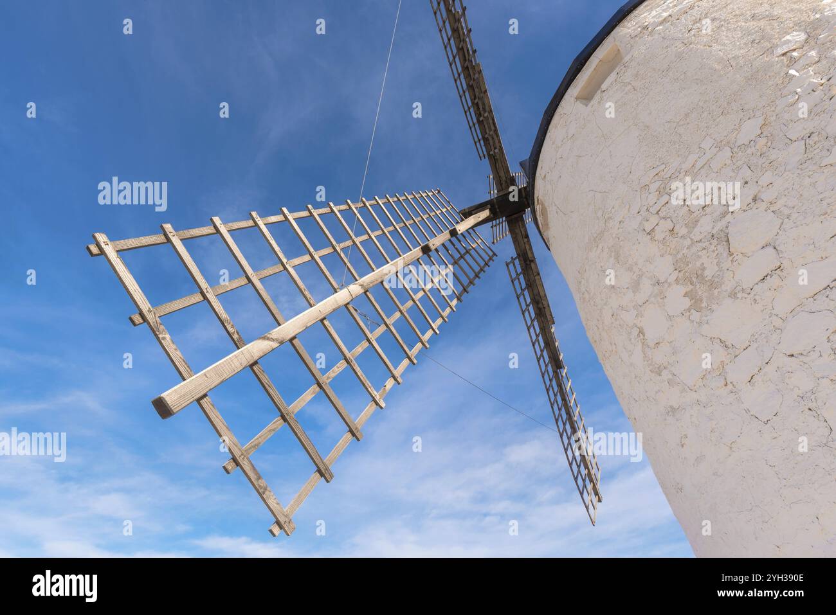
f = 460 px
camera depth of the recessed vent in wall at (599, 74) ... 4.86 m
the surface at (734, 405) distance from the recessed vent in wall at (599, 74) ... 3.59 m
camera range to the surface at (781, 67) ... 3.31 m
